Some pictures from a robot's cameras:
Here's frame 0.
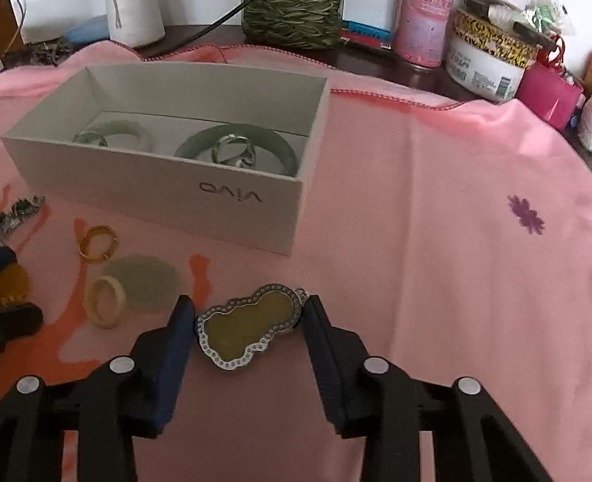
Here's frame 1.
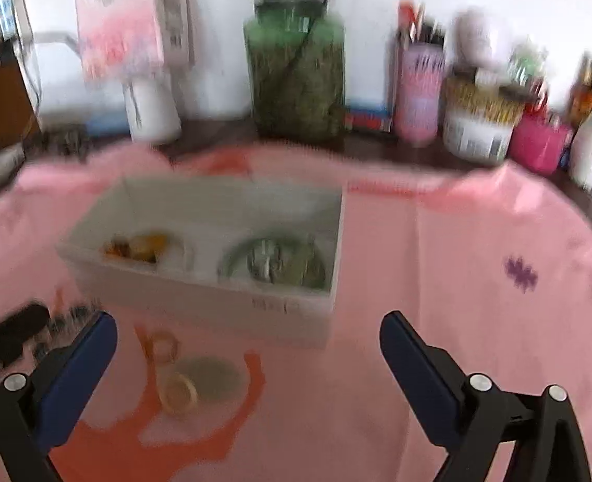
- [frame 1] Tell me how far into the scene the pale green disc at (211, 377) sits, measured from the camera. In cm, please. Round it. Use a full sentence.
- From the lens, the pale green disc at (211, 377) is about 16 cm away.
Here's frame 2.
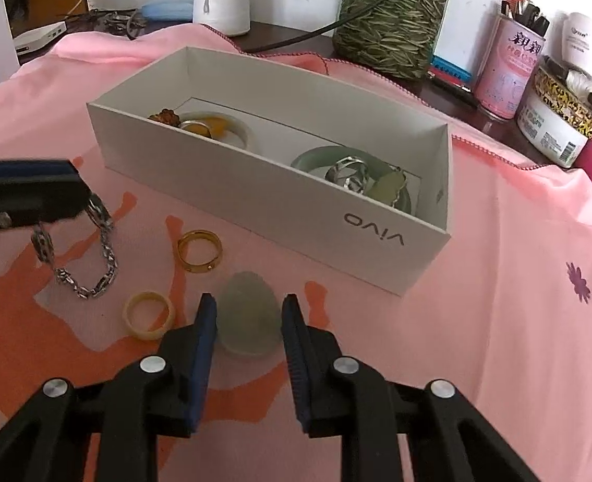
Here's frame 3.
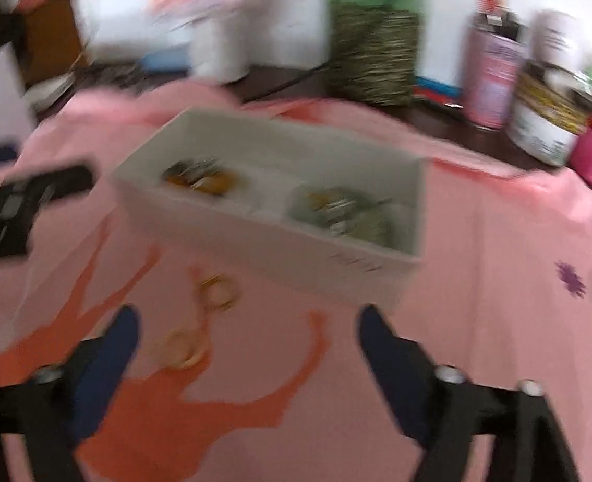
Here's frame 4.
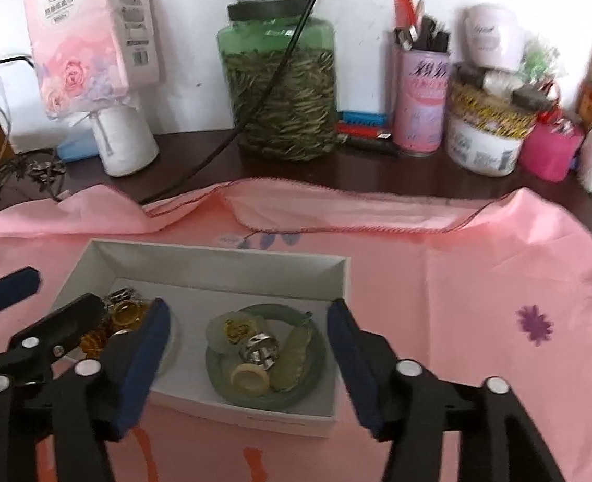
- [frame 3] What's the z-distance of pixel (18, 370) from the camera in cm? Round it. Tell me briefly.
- Looking through the camera, pixel (18, 370) is about 12 cm away.
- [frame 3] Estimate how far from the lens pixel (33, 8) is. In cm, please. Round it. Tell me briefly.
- Pixel (33, 8) sits 111 cm from the camera.
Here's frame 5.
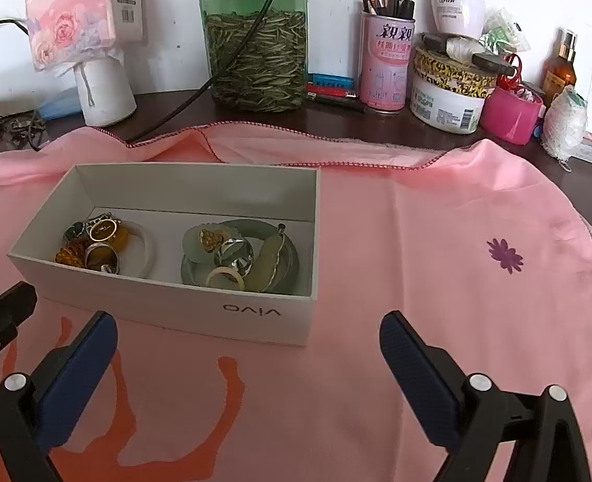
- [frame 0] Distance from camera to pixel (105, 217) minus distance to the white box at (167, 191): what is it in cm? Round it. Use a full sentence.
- Relative to the white box at (167, 191), pixel (105, 217) is further back by 2 cm.
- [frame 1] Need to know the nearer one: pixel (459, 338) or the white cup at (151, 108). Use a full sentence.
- When pixel (459, 338) and the white cup at (151, 108) are compared by distance to the camera, the closer is pixel (459, 338).
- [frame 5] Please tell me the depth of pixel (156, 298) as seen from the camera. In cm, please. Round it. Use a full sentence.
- Relative to the camera, pixel (156, 298) sits at a depth of 15 cm.
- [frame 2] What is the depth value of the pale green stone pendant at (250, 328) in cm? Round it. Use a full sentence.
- The z-distance from the camera to the pale green stone pendant at (250, 328) is 12 cm.
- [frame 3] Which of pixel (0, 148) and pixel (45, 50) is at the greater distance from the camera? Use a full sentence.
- Depth comparison of pixel (0, 148) and pixel (45, 50): the farther is pixel (45, 50).
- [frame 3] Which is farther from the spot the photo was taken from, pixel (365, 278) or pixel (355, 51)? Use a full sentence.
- Of pixel (365, 278) and pixel (355, 51), the camera is farther from pixel (355, 51).
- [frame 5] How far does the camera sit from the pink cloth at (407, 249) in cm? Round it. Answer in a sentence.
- The distance between the camera and the pink cloth at (407, 249) comes out to 21 cm.
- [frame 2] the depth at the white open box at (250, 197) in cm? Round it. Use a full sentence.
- The distance between the lens and the white open box at (250, 197) is 14 cm.
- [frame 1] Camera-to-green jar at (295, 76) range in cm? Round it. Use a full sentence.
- The camera depth at the green jar at (295, 76) is 32 cm.
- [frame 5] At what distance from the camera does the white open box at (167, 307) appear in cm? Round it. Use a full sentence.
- The distance from the camera to the white open box at (167, 307) is 15 cm.
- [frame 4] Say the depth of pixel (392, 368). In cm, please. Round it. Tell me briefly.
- Measured from the camera, pixel (392, 368) is 8 cm away.
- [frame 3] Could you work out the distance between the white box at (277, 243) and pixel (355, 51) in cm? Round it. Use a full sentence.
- The Euclidean distance from the white box at (277, 243) to pixel (355, 51) measures 27 cm.
